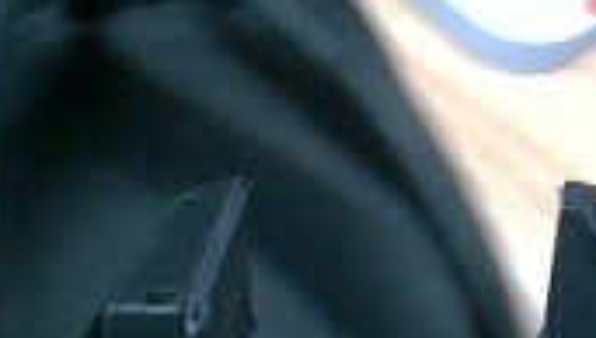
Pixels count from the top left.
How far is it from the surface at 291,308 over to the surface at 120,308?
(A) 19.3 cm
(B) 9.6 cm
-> B
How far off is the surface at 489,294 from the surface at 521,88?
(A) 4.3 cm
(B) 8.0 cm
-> B
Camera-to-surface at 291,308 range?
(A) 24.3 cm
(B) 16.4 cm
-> B
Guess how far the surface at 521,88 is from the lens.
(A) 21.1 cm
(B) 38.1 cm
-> A
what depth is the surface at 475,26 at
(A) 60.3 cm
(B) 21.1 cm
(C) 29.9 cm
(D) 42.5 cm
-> B
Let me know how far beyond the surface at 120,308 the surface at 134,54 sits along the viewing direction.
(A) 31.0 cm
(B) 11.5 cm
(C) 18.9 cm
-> B
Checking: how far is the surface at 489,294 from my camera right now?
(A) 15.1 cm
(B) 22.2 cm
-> A
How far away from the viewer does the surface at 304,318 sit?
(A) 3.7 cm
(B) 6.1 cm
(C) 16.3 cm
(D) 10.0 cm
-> C
